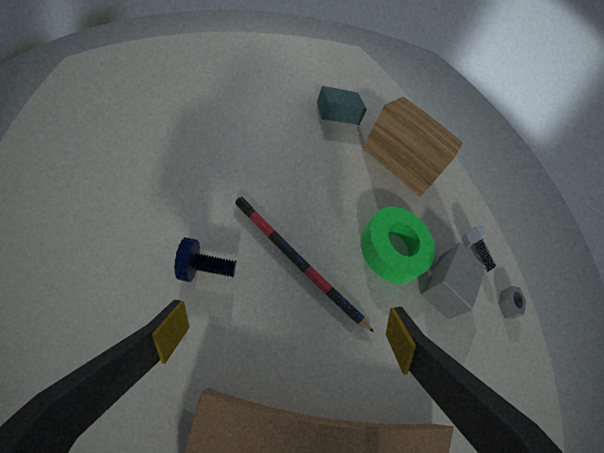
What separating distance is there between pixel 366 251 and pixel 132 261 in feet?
0.60

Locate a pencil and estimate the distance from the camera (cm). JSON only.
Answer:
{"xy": [302, 263], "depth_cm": 18.2}

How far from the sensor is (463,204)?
27.6 centimetres

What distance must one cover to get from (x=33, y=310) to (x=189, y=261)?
0.15 m

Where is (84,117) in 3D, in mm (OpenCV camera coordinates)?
(-274, -135, 219)

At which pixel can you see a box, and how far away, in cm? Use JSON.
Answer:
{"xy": [305, 443], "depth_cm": 10.5}

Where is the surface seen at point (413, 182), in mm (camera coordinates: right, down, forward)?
(120, -47, 255)

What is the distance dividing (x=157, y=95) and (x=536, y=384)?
1.904ft

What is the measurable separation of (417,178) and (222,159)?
0.647 ft

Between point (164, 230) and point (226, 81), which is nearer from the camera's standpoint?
point (164, 230)

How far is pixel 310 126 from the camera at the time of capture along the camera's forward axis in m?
0.28

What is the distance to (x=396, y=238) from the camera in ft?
0.73

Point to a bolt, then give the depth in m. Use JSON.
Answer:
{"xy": [199, 262], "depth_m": 0.155}

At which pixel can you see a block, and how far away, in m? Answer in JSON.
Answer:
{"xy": [454, 282], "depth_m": 0.173}

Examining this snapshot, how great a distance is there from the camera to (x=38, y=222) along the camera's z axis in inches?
5.78

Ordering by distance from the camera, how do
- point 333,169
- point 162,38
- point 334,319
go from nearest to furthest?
point 334,319, point 333,169, point 162,38

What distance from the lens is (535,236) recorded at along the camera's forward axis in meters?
1.66

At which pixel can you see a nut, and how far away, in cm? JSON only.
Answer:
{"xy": [509, 304], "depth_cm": 19.7}

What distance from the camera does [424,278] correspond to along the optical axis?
20.8 centimetres

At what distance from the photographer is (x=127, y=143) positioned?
0.698 ft

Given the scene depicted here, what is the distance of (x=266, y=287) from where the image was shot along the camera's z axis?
0.17 metres
